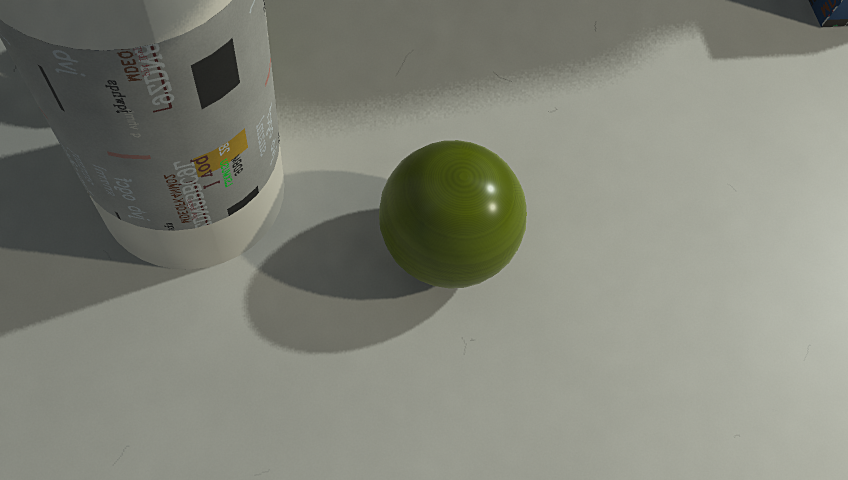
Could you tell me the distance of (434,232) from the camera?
0.32m

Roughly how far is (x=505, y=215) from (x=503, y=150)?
93mm

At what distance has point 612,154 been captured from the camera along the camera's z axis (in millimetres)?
419

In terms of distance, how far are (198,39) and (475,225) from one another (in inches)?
5.30

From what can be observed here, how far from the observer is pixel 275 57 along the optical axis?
1.391 feet

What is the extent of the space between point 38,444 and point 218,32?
195 mm

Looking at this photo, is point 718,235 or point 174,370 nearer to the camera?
point 174,370

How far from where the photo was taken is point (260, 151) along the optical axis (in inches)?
12.58

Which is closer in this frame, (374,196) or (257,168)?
(257,168)

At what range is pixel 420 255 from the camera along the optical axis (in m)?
0.33

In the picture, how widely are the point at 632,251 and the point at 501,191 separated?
0.10m

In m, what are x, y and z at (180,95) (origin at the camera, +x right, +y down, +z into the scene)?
(-0.079, -0.047, 0.254)

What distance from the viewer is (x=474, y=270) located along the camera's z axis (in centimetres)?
33.3

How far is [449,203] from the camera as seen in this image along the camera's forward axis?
32.1cm

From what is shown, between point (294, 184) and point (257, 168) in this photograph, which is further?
point (294, 184)

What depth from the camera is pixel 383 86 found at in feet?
1.39

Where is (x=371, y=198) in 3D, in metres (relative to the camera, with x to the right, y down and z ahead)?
(-0.026, -0.021, 0.391)
